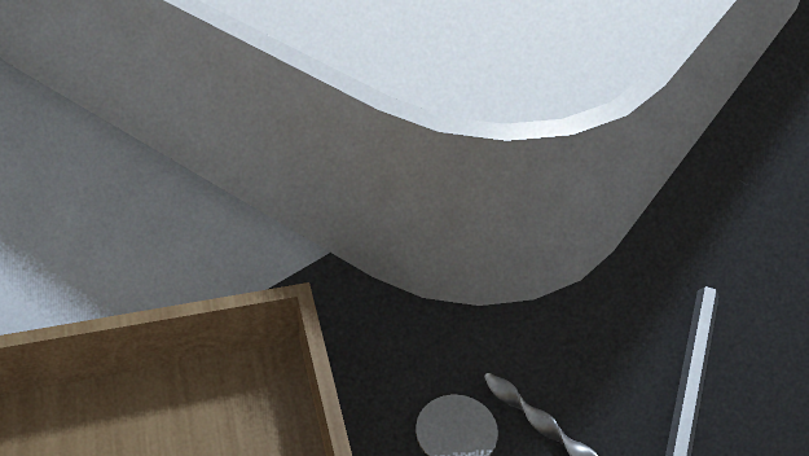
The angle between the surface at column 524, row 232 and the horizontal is 90°.
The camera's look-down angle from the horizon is 48°.
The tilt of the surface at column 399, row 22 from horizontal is 0°.
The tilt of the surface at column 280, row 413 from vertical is 90°.
